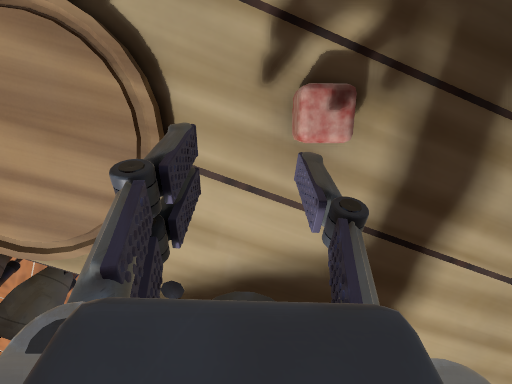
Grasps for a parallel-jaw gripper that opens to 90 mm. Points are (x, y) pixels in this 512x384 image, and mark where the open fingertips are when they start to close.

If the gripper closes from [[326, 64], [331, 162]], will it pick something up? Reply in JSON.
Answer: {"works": true}

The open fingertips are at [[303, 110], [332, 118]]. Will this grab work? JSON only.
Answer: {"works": false, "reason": "too_narrow"}

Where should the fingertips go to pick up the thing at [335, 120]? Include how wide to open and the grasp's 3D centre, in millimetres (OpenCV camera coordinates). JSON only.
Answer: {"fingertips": [[275, 104], [359, 124]], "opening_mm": 76, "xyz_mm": [54, -68, 220]}

